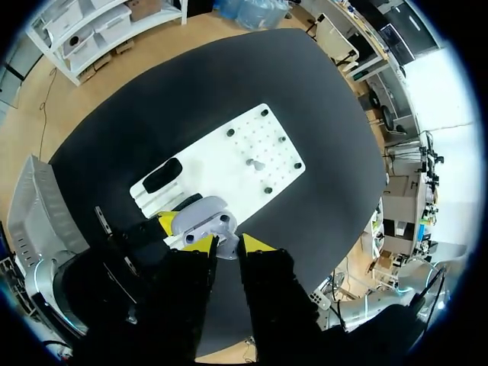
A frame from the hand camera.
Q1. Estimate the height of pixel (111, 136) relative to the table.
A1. 0.00 metres

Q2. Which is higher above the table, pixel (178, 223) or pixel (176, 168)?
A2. pixel (178, 223)

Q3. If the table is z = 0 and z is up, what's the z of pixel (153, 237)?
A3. 0.14 metres

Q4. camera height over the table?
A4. 0.27 metres

